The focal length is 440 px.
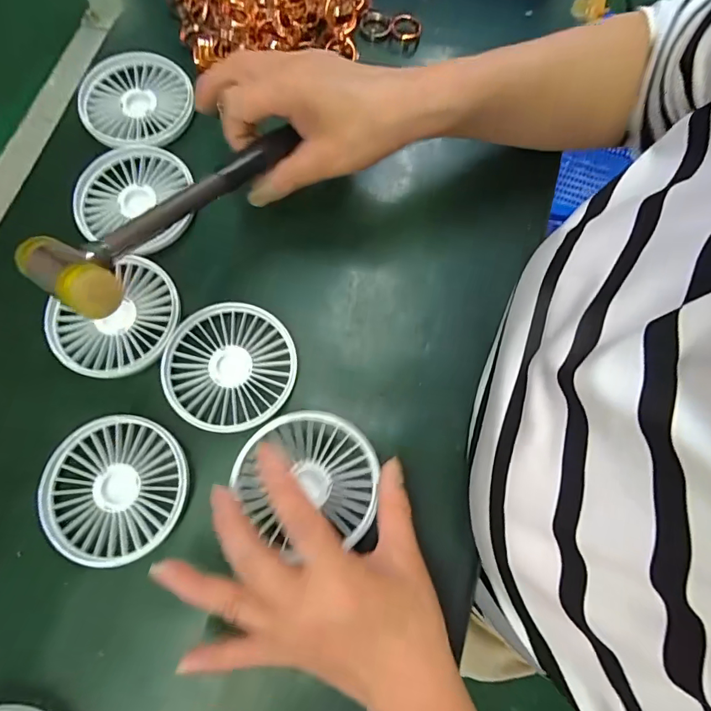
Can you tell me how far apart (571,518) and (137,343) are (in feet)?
0.924

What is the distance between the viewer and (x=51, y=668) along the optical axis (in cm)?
26.6

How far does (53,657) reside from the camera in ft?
0.879

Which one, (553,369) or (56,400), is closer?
(553,369)

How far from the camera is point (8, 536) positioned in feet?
0.947

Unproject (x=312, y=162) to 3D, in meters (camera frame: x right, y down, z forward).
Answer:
(-0.026, -0.119, 0.271)

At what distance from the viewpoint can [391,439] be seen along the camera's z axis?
298 millimetres

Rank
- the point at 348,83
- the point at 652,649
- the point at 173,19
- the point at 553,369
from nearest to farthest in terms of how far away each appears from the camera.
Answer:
1. the point at 652,649
2. the point at 553,369
3. the point at 348,83
4. the point at 173,19

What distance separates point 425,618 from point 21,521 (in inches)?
10.52

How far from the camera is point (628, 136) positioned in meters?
0.327

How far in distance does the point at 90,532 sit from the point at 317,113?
0.293 m

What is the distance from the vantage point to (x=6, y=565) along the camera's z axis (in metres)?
0.283

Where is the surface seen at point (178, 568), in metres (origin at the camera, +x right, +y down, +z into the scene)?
(-0.095, 0.115, 0.238)

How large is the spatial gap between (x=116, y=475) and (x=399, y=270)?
0.786 ft

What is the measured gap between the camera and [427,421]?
1.001 feet

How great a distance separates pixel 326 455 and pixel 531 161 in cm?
27.3

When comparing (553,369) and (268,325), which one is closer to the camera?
(553,369)

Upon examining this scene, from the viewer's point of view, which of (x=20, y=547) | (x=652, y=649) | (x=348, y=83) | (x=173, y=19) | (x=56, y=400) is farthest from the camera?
(x=173, y=19)

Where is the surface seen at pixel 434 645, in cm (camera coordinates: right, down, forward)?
(4.0, 14.7, 22.4)

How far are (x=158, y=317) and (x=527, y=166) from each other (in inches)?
11.90

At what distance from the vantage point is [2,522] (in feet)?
0.955

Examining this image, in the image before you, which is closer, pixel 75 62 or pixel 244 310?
pixel 244 310

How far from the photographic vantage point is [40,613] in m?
0.274
